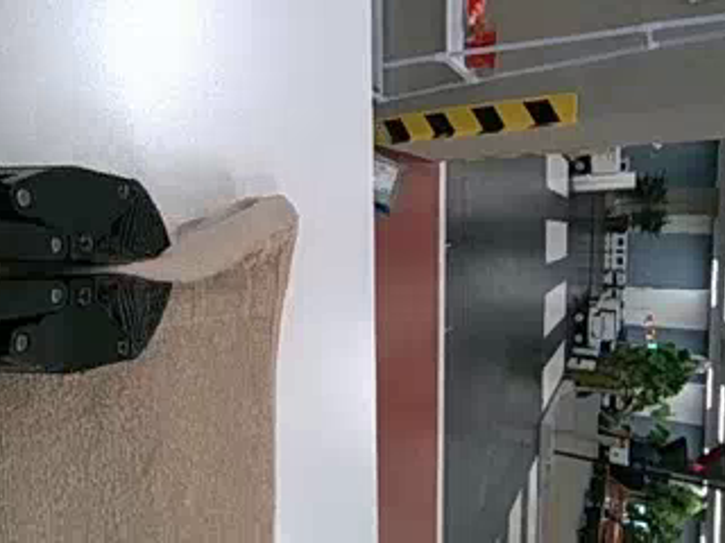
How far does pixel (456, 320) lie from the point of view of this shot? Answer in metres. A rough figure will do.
3.33 metres
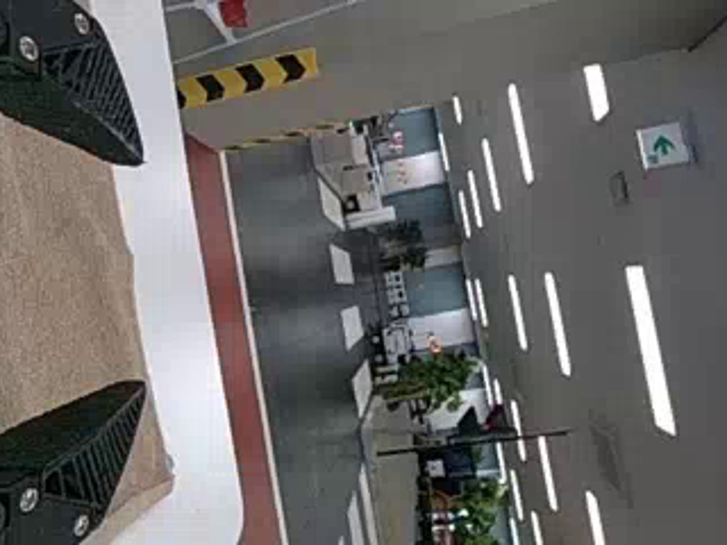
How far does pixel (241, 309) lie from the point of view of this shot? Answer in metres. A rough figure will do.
3.09 metres
